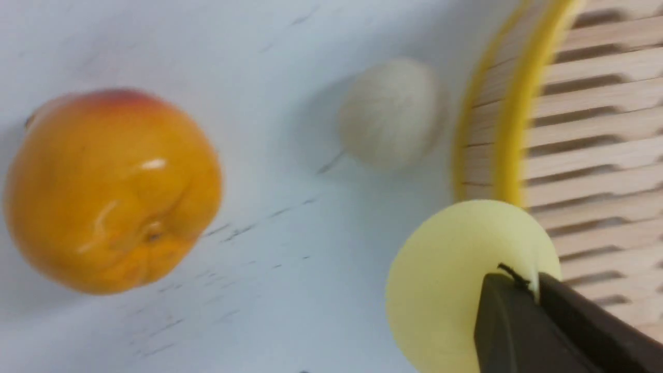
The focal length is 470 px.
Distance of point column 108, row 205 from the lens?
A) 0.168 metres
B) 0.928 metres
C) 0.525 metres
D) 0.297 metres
A) 0.168 metres
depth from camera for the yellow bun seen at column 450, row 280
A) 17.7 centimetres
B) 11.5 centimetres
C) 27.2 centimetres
B) 11.5 centimetres
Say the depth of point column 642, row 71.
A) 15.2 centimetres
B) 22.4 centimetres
B) 22.4 centimetres
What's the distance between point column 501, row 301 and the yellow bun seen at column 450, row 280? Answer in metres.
0.016 metres
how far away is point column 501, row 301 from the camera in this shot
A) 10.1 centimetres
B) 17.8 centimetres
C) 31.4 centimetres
A) 10.1 centimetres
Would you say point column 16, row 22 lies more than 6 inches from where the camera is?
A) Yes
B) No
A) Yes
